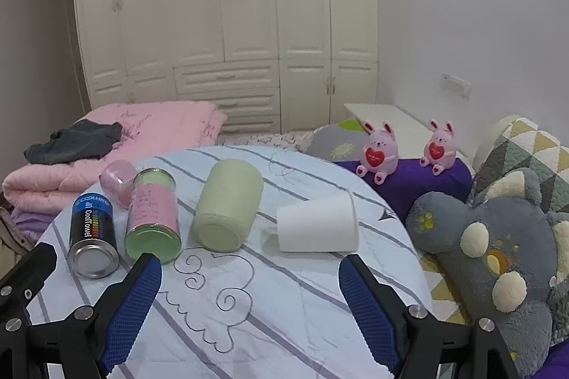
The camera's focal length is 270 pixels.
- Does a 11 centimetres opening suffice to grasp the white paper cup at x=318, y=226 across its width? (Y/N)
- Y
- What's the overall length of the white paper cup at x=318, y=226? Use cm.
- 8.5 centimetres
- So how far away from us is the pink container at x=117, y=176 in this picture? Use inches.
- 15.2 inches
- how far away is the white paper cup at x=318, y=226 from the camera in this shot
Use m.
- 0.275 metres
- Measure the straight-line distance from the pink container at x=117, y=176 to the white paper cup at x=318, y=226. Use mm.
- 302 millimetres
